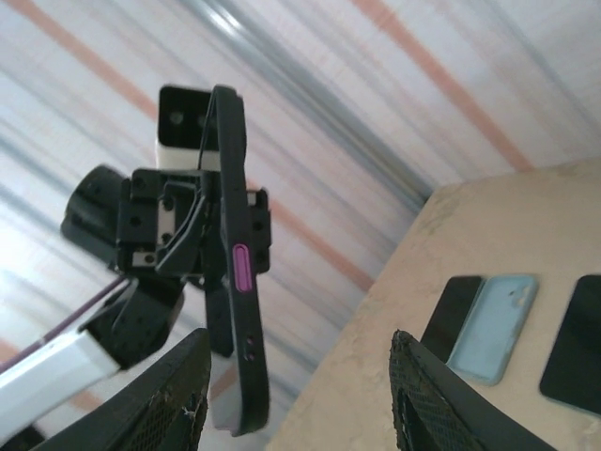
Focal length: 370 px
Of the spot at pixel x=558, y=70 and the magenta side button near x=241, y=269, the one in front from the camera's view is the magenta side button near x=241, y=269.
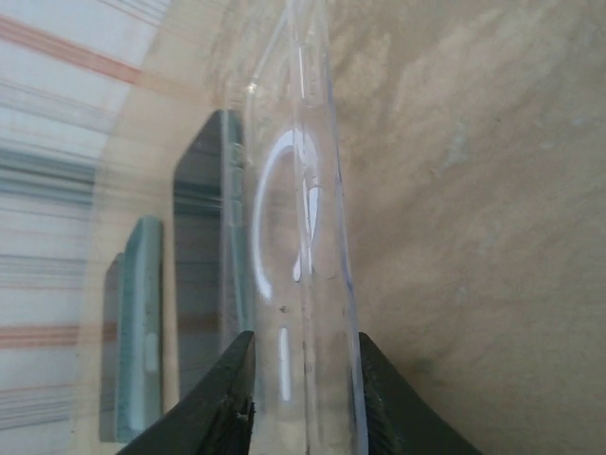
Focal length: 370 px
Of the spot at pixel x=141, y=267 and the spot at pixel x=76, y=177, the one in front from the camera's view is the spot at pixel x=141, y=267.
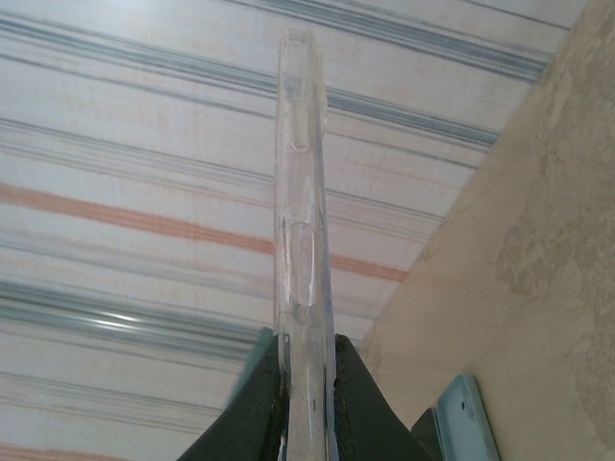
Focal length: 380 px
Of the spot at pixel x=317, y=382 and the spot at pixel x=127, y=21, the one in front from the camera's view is the spot at pixel x=317, y=382.
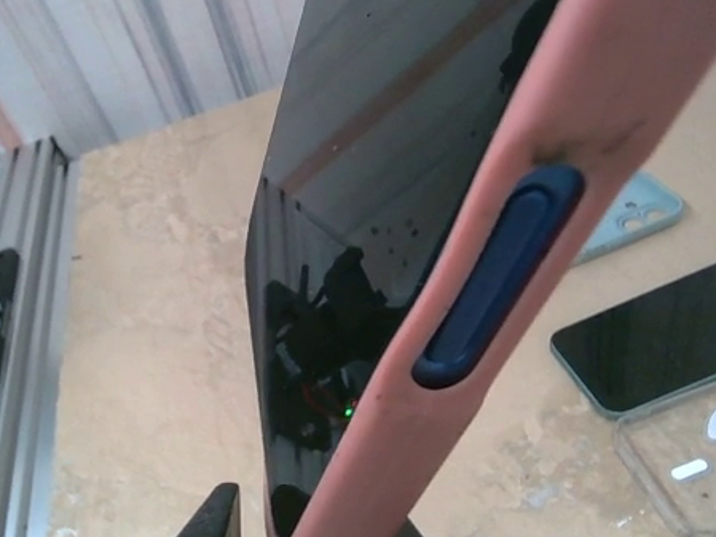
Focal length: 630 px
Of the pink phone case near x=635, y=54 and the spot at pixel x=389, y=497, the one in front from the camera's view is the pink phone case near x=635, y=54.
